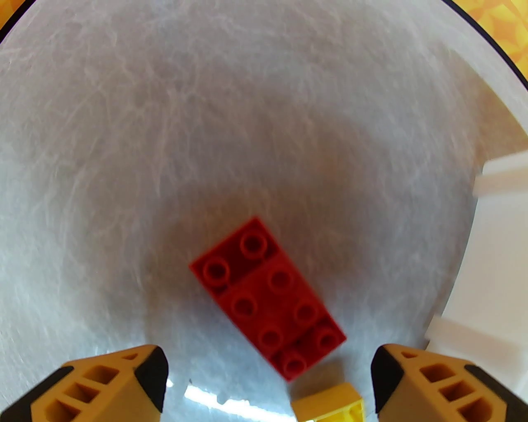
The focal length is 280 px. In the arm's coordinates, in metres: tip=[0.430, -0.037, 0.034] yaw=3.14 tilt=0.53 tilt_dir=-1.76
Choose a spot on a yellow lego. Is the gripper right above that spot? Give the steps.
Yellow lego: at (330, 405)
Where the gripper would land: (246, 343)
Offset right in the picture ≈ 0.038 m
Offset up in the picture ≈ -0.038 m
Picture right, in the arm's axes = (cos(yaw), sin(yaw)) = (cos(3.14), sin(3.14)) = (-1.000, 0.002)
Picture up, in the arm's axes = (-sin(yaw), cos(yaw)) = (-0.002, -1.000)
Move = offset right × picture right + offset up × picture up = 0.038 × (-1.000, 0.002) + (-0.038) × (-0.002, -1.000) = (-0.038, 0.038) m
New position = tip + move = (0.430, -0.037) + (-0.038, 0.038) = (0.392, 0.001) m
Length of the move = √((-0.038)² + 0.038²) = 0.054 m
Lined up (within 0.02 m)? 0.054 ≥ 0.02, so no
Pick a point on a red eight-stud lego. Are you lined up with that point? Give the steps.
Red eight-stud lego: at (268, 301)
Where the gripper would land: (246, 343)
Offset right in the picture ≈ 0.009 m
Offset up in the picture ≈ 0.016 m
Picture right, in the arm's axes = (cos(yaw), sin(yaw)) = (cos(3.14), sin(3.14)) = (-1.000, 0.002)
Picture up, in the arm's axes = (-sin(yaw), cos(yaw)) = (-0.002, -1.000)
Move = offset right × picture right + offset up × picture up = 0.009 × (-1.000, 0.002) + 0.016 × (-0.002, -1.000) = (-0.009, -0.016) m
New position = tip + move = (0.430, -0.037) + (-0.009, -0.016) = (0.421, -0.053) m
Length of the move = √((-0.009)² + (-0.016)²) = 0.018 m
Lined up (within 0.02 m)? 0.018 < 0.02, so yes
